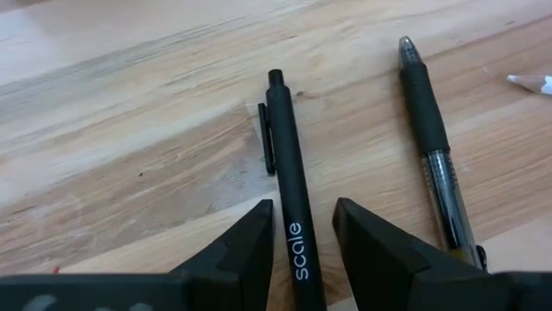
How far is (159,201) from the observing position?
112mm

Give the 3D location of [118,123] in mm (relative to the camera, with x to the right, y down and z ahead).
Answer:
(-65, -13, 123)

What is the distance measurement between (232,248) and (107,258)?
0.214 ft

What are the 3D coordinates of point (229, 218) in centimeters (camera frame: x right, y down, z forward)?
(-1.7, 2.3, 10.9)

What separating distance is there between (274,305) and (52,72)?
0.447 ft

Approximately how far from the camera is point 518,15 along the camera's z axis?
13.4cm

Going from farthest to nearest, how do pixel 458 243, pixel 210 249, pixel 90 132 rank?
pixel 90 132 > pixel 458 243 > pixel 210 249

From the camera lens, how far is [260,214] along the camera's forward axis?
0.299ft

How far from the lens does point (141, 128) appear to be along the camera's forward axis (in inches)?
4.81

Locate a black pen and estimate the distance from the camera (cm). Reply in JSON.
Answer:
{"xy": [291, 177], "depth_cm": 10.5}

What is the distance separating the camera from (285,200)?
0.10 metres

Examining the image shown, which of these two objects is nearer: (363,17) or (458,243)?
(458,243)

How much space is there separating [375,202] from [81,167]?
11.4 centimetres

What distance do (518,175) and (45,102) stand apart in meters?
0.19

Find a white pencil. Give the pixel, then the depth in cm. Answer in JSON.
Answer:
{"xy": [542, 83], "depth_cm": 11.8}

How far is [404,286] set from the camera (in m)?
0.06

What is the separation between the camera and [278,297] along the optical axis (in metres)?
0.10

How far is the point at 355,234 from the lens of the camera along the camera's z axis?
8.6cm

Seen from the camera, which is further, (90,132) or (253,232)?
(90,132)
